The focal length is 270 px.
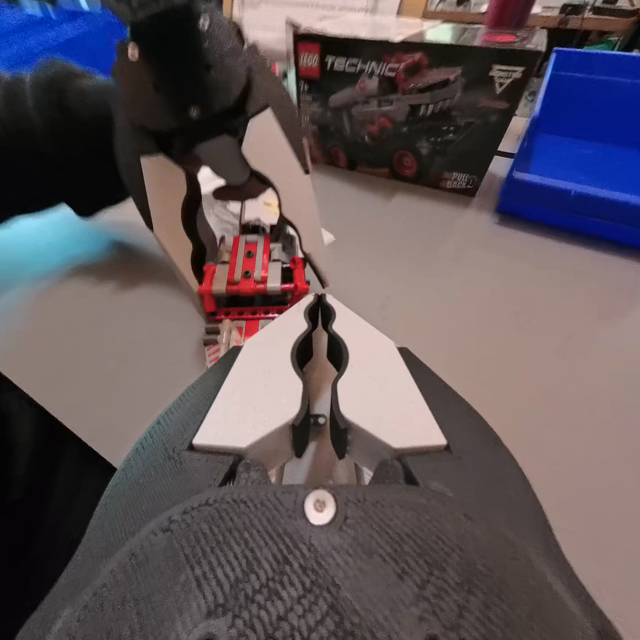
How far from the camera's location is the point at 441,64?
27.8 cm

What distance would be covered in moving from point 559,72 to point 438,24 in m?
0.245

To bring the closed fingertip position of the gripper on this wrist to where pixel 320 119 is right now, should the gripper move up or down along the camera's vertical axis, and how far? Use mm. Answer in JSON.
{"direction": "up", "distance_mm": 261}

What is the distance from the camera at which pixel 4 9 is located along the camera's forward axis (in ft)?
1.834

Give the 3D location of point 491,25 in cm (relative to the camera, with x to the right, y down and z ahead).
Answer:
(25.0, -42.9, 39.1)

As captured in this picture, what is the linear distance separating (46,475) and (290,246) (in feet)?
0.924

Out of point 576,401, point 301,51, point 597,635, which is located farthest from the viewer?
point 301,51

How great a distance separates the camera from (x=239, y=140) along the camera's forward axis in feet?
0.572

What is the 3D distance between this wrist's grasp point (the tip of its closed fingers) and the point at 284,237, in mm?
54

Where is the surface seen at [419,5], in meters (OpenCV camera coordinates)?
(0.127, -0.402, 0.343)

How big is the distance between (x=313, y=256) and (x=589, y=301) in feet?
0.908

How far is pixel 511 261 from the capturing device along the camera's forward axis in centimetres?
28.8

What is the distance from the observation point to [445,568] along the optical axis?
43mm

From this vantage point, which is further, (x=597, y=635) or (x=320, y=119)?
(x=320, y=119)

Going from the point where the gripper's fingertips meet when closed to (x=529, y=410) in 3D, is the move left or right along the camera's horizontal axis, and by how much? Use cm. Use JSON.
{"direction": "right", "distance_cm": 15.5}

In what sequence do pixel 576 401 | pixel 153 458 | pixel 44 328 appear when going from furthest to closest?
pixel 44 328, pixel 576 401, pixel 153 458

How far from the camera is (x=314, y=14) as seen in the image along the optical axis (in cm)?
39.5

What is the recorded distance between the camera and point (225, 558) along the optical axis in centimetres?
4.3

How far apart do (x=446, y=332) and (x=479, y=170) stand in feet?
0.766

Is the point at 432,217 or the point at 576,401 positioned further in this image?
the point at 432,217

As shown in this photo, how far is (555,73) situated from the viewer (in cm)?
40.7

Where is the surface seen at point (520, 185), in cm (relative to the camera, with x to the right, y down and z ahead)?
(21.9, -14.8, 29.4)

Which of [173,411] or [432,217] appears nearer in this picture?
[173,411]

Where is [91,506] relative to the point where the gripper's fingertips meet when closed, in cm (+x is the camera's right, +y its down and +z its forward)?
(-19.5, 17.3, 7.6)

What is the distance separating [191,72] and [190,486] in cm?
19.3

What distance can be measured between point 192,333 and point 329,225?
201 millimetres

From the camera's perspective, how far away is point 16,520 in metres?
0.206
